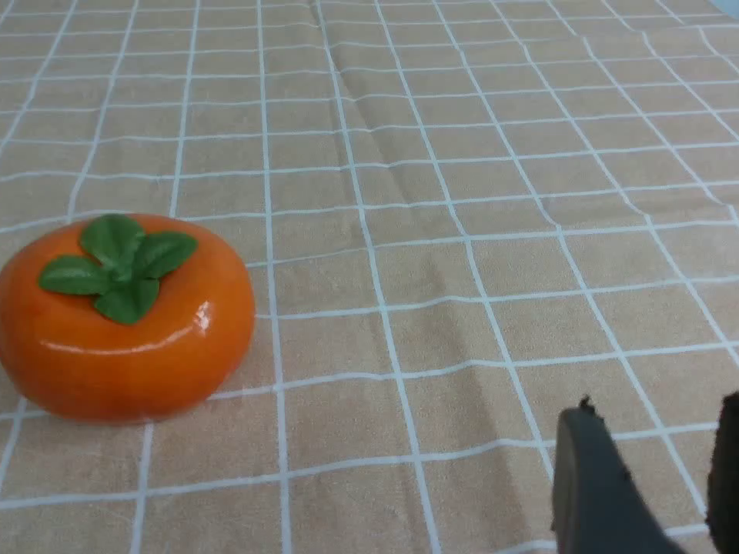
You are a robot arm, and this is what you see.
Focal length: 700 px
(1) How far does the camera sit from point (66, 355)?
Solution: about 8.9 in
(2) Guess how far point (478, 94) is from the lens.
Solution: about 18.4 in
(3) Does point (602, 288) lie farther from the camera than point (202, 392)?
Solution: yes
(4) depth of point (18, 214)
Solution: about 14.1 in
(5) How far from the camera would you say point (108, 108) is?
Solution: about 17.4 in
(6) Distance of point (1, 75) from the lens?
Solution: about 18.6 in
